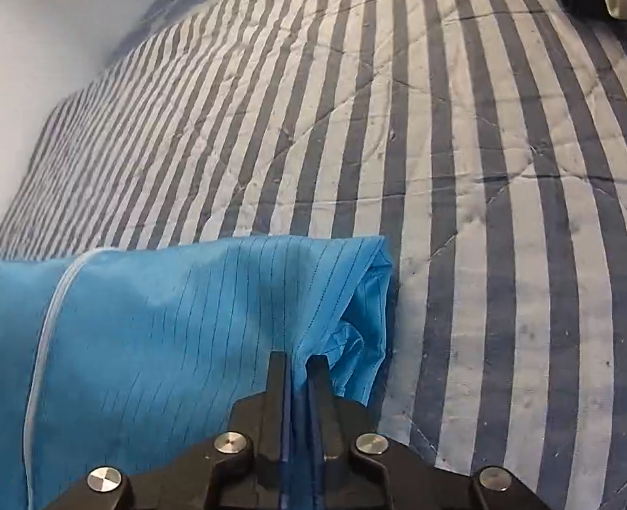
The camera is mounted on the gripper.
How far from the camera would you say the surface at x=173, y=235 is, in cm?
about 22.1 centimeters
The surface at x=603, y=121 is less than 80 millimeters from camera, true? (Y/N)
N
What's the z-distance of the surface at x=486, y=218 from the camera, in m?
about 0.137 meters
